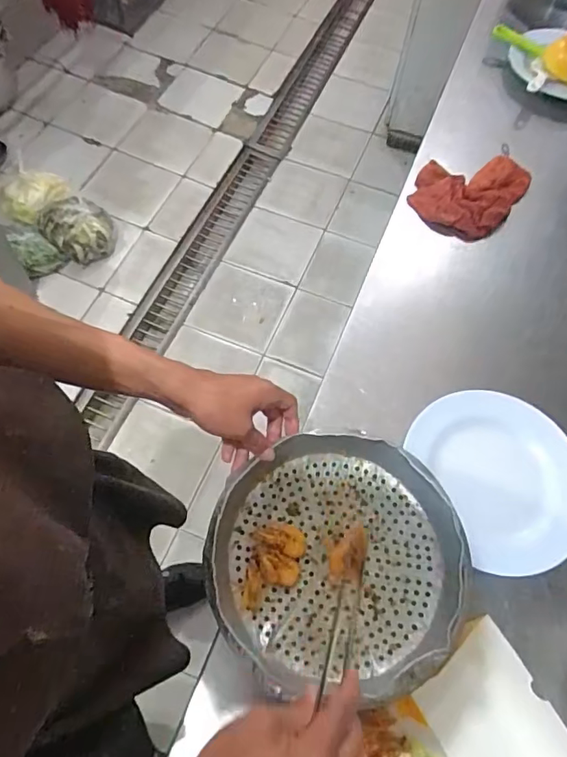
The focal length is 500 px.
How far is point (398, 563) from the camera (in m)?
0.472
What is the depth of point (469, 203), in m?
0.807
